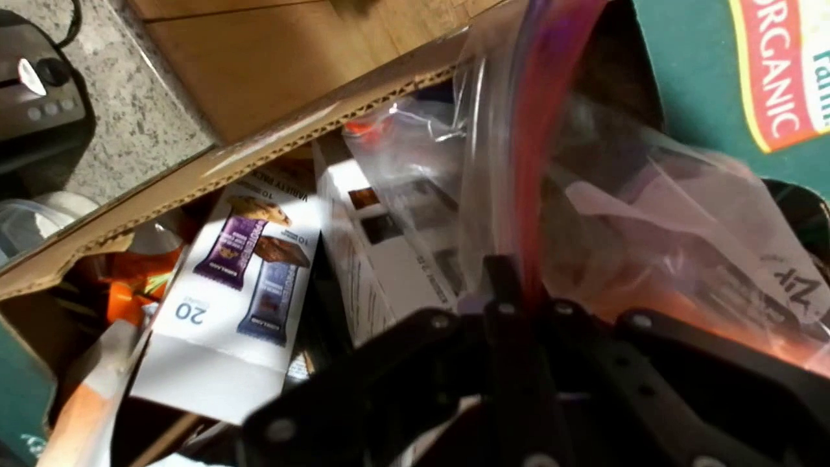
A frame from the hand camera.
Does the right side of the frame lie nearer to the purple packet at pixel (223, 266) than the left side does?
Answer:
no
Which half of the picture (left or right) would you mask so that the purple packet at pixel (223, 266) stays visible?
Answer:
right
